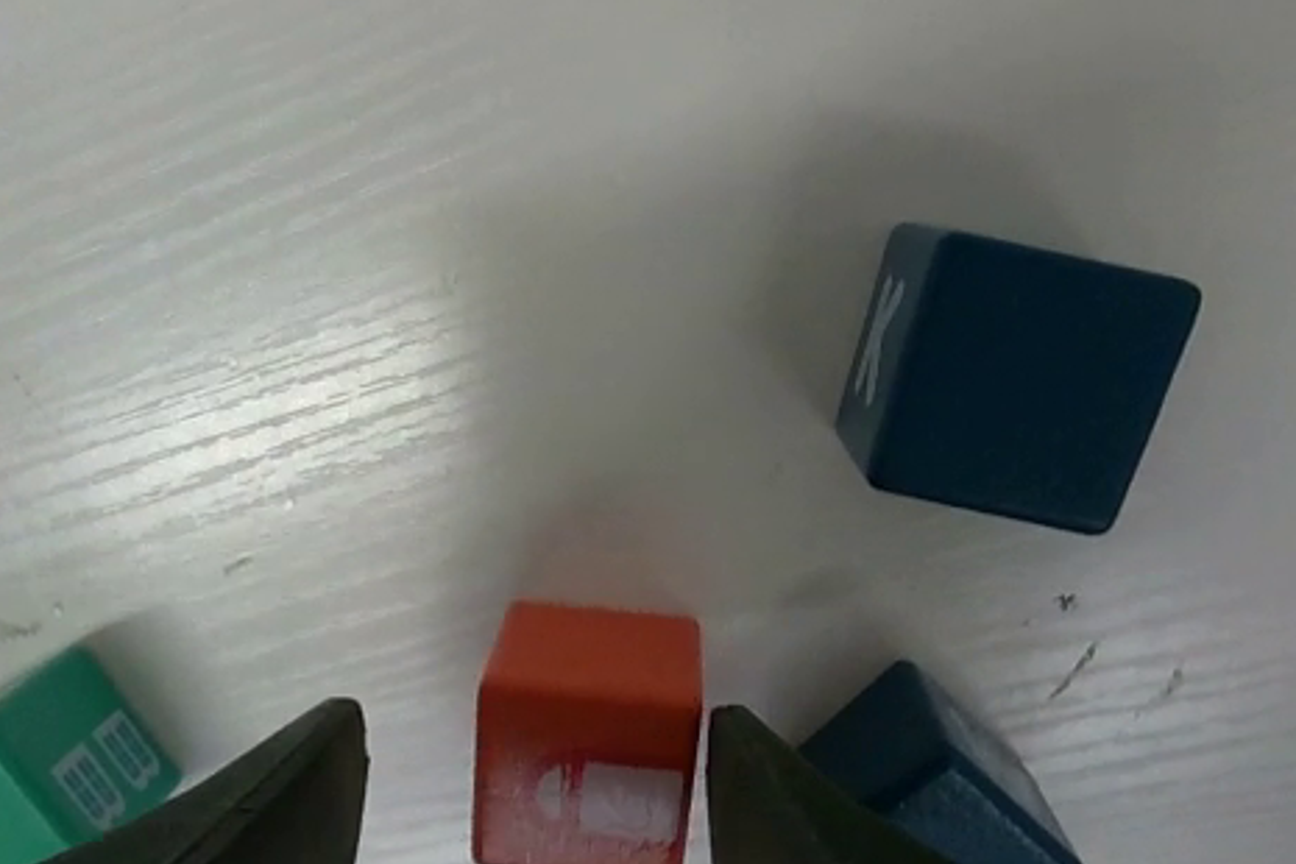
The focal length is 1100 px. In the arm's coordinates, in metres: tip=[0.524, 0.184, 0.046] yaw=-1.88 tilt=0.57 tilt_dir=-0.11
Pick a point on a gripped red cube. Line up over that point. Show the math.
Gripped red cube: pixel (589, 709)
Going straight down, the gripper lands at: (531, 728)
Offset right in the picture ≈ 0.009 m
Offset up in the picture ≈ 0.005 m
Picture right, in the arm's axes = (cos(yaw), sin(yaw)) = (cos(-1.88), sin(-1.88)) = (-0.304, -0.953)
Picture up, in the arm's axes = (-sin(yaw), cos(yaw)) = (0.953, -0.304)
Move = offset right × picture right + offset up × picture up = 0.009 × (-0.304, -0.953) + 0.005 × (0.953, -0.304) = (0.002, -0.010) m
Goal = tip + move = (0.524, 0.184) + (0.002, -0.010) = (0.526, 0.174) m
Distance to move = √(0.002² + (-0.010)²) = 0.010 m
Lined up already (within 0.02 m)? 0.010 < 0.02, so yes
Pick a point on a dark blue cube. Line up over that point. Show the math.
Dark blue cube: pixel (1010, 366)
Going straight down, the gripper lands at: (531, 728)
Offset right in the picture ≈ 0.056 m
Offset up in the picture ≈ 0.051 m
Picture right, in the arm's axes = (cos(yaw), sin(yaw)) = (cos(-1.88), sin(-1.88)) = (-0.304, -0.953)
Picture up, in the arm's axes = (-sin(yaw), cos(yaw)) = (0.953, -0.304)
Move = offset right × picture right + offset up × picture up = 0.056 × (-0.304, -0.953) + 0.051 × (0.953, -0.304) = (0.032, -0.069) m
Goal = tip + move = (0.524, 0.184) + (0.032, -0.069) = (0.556, 0.115) m
Distance to move = √(0.032² + (-0.069)²) = 0.076 m
Lined up already (within 0.02 m)? 0.076 ≥ 0.02, so no
